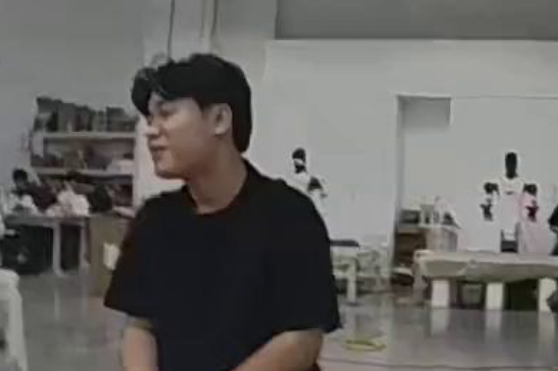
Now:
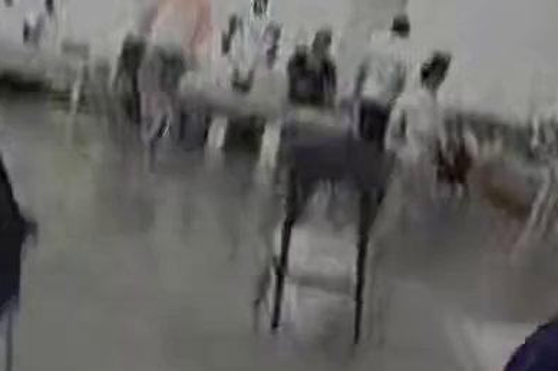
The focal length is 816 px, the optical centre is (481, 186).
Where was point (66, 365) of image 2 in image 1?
out of view
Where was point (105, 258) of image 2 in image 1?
out of view
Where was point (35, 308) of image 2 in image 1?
out of view
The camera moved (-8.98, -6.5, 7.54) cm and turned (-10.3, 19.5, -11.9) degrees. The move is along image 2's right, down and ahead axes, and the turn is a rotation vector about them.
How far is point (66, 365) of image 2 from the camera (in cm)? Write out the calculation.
Match in image 1: out of view, so can't triangulate
Estimated depth ≈ 228.1 cm
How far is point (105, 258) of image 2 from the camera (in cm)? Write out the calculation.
Match in image 1: out of view, so can't triangulate
Estimated depth ≈ 335.8 cm
